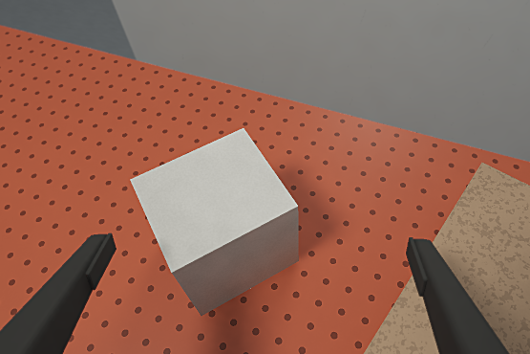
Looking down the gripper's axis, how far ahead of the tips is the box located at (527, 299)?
0.6 centimeters.
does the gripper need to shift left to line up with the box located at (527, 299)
Nope.
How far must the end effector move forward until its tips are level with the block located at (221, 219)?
2.4 centimeters.
